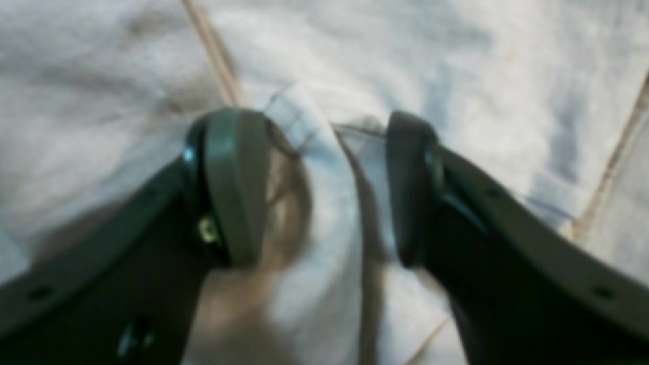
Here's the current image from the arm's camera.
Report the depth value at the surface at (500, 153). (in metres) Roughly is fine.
0.11 m
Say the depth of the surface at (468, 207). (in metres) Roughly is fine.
0.08 m
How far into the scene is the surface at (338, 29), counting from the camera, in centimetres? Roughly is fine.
11 cm
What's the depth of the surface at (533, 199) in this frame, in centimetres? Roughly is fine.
11 cm
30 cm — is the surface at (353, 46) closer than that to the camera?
yep
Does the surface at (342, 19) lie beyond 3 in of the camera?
yep
